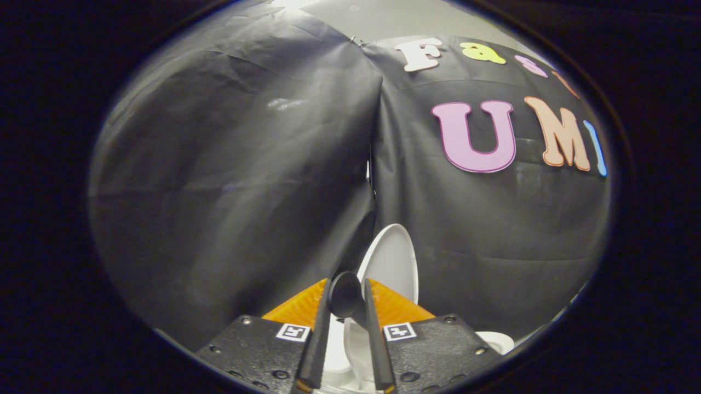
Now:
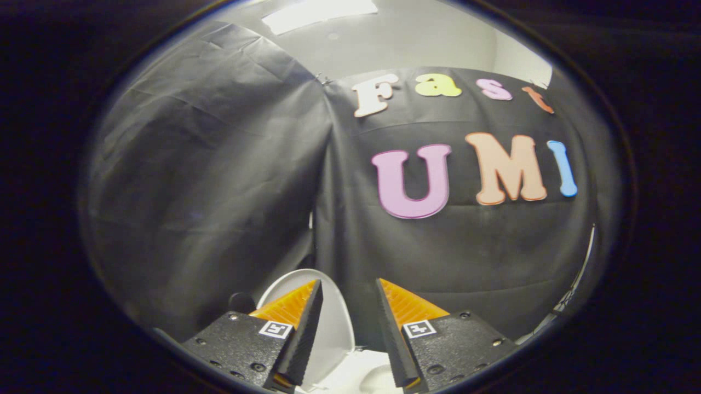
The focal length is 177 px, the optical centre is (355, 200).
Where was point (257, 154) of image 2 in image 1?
[308, 98]
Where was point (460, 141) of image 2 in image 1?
[518, 102]
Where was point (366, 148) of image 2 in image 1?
[422, 101]
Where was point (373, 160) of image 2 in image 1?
[434, 110]
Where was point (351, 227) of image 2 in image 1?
[418, 180]
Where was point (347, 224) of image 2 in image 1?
[413, 177]
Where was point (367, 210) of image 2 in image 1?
[434, 161]
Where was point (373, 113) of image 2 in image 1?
[424, 68]
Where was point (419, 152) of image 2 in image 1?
[483, 106]
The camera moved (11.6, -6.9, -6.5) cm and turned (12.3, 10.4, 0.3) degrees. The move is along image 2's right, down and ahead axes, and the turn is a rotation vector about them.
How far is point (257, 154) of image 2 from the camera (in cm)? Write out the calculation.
Same point in image 1: (308, 98)
Lens distortion: too large to triangulate
Estimated depth ~ 52.5 cm
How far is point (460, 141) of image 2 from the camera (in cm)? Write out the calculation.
Same point in image 1: (518, 102)
Lens distortion: too large to triangulate
Estimated depth ~ 57.5 cm
